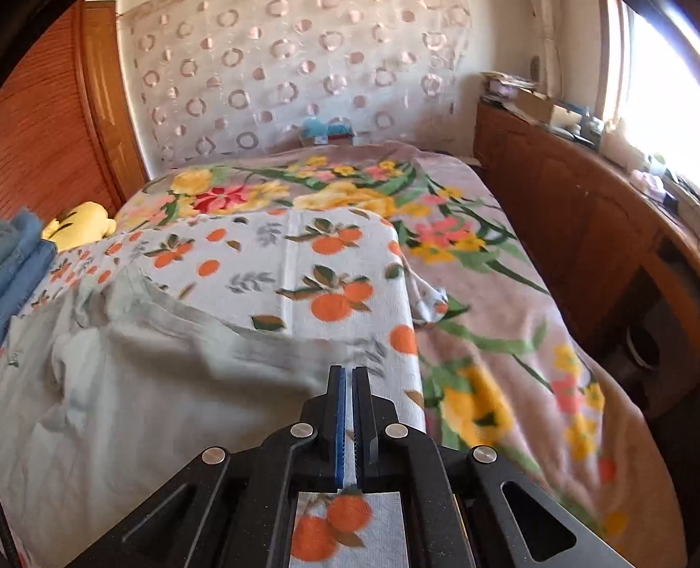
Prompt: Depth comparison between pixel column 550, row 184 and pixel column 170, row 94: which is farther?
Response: Pixel column 170, row 94

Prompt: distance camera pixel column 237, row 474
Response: 2.3 in

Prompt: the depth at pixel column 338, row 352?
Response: 6.3 in

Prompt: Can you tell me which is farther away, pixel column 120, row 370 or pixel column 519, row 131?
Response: Pixel column 519, row 131

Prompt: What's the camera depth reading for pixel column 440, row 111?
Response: 61.3 in

